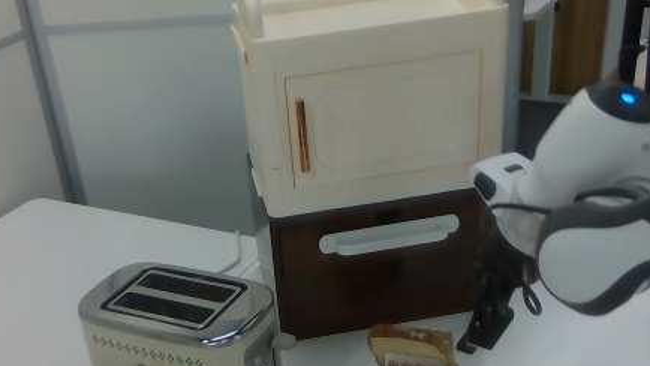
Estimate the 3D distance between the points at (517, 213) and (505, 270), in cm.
7.7
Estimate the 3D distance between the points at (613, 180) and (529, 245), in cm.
11.3
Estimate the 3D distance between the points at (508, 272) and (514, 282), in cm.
1.6
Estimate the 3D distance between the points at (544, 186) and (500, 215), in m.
0.073
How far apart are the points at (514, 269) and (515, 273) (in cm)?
0.6
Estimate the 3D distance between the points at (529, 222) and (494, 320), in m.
0.124
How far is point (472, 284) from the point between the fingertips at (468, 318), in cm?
4.5
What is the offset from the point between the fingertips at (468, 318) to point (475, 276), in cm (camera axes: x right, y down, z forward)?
1.0, -5.0, 0.5
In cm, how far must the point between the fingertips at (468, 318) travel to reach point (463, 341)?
5.3
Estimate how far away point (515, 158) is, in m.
0.973
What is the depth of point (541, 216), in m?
0.893
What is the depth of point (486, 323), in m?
0.984
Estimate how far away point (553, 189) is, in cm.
86.8
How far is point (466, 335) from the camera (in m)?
1.038
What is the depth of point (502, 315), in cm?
97.3
